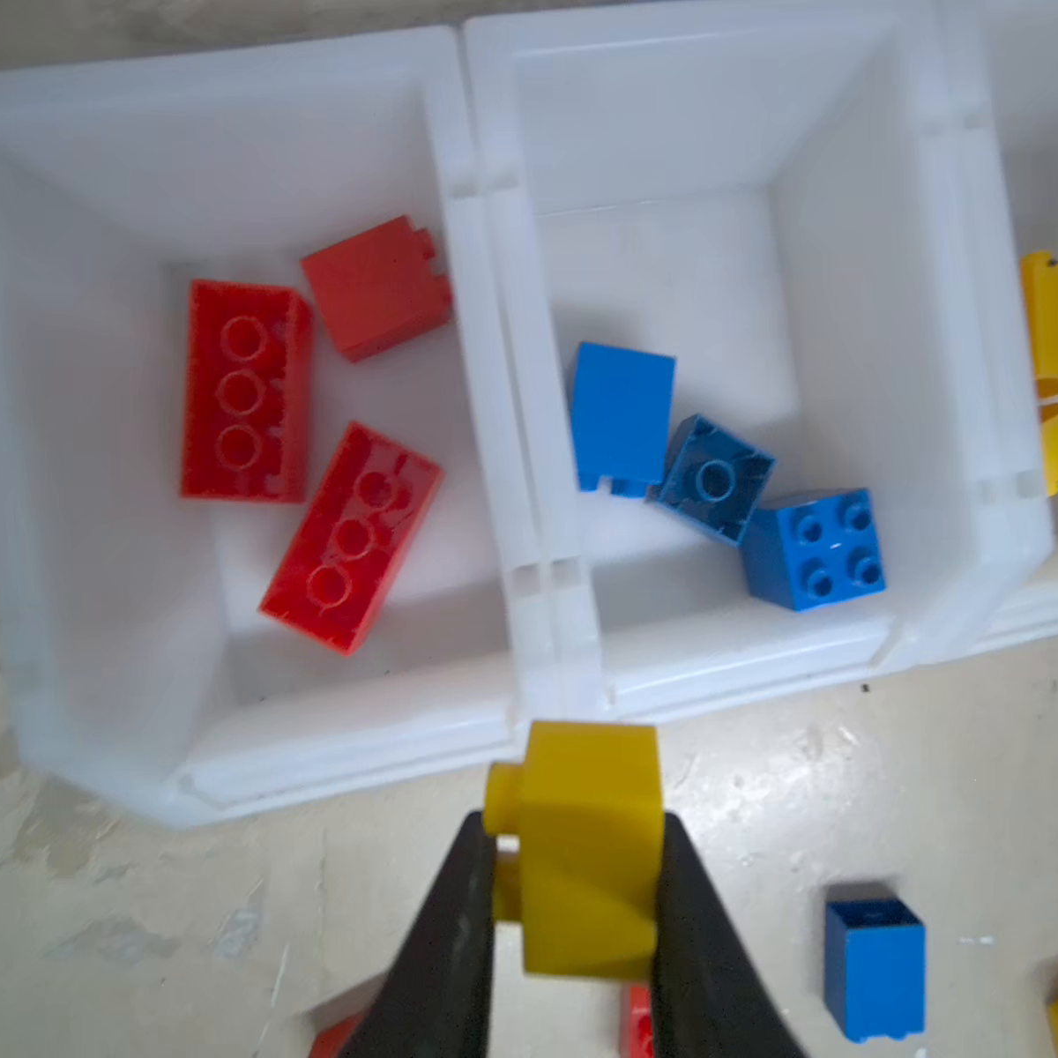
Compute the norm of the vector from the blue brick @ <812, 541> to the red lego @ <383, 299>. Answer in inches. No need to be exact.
6 in
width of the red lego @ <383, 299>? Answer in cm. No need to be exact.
4 cm
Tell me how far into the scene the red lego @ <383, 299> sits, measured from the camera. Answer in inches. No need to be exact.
8 in
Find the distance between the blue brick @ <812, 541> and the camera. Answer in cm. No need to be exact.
18 cm
